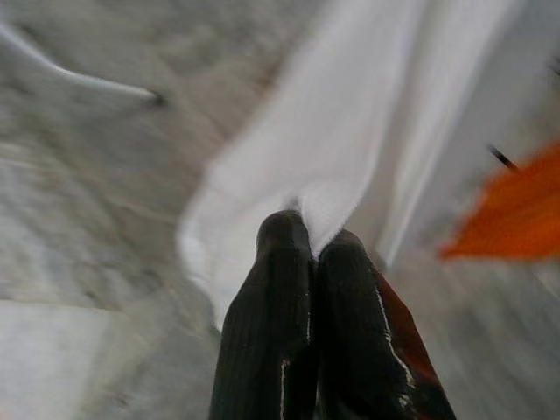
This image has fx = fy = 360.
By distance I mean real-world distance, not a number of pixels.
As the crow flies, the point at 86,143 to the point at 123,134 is 8.2 cm.
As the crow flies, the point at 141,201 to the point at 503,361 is 92.1 cm.
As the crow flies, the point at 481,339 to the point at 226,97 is 87.0 cm.
